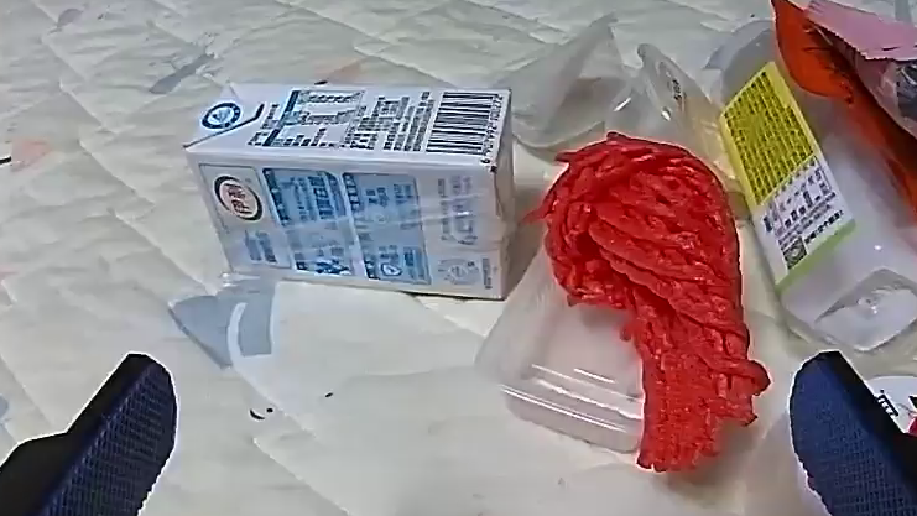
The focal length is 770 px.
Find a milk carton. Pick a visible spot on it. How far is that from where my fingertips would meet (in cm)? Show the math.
Where the fingertips would meet: pixel (475, 345), depth ≈ 13.1 cm
Milk carton: pixel (360, 189), depth ≈ 24.0 cm
Ahead = object depth - fingertip depth = 24.0 - 13.1 = 10.9 cm
Right of the fingertips ≈ -3.6 cm
Down from the fingertips ≈ -2.1 cm
Straight-line distance = √(ahead² + right² + down²) = √(10.9² + (-3.6)² + (-2.1)²) = 11.7 cm
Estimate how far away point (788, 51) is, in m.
0.264
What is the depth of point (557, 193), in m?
0.225
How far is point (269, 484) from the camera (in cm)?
20.8
